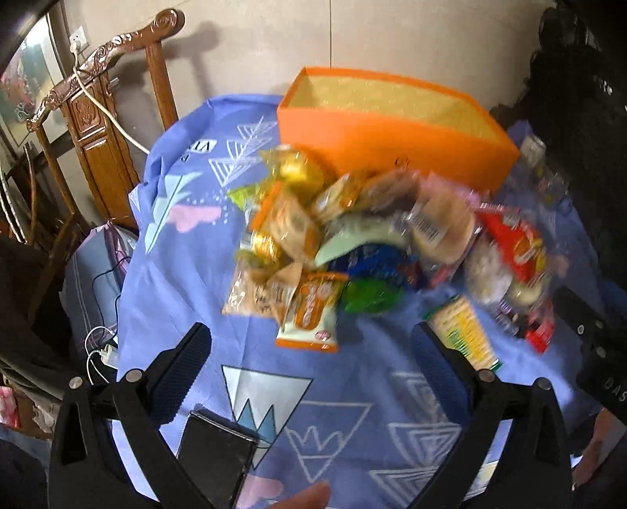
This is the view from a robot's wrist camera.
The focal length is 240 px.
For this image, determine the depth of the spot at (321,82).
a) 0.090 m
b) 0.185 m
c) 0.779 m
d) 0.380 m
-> d
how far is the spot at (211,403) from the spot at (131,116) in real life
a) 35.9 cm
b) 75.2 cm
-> b
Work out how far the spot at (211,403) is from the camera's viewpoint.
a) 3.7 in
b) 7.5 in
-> b
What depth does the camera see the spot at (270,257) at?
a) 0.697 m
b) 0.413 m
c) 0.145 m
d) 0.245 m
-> d
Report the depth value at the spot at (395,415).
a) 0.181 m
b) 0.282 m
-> a
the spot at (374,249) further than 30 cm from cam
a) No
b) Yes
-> a
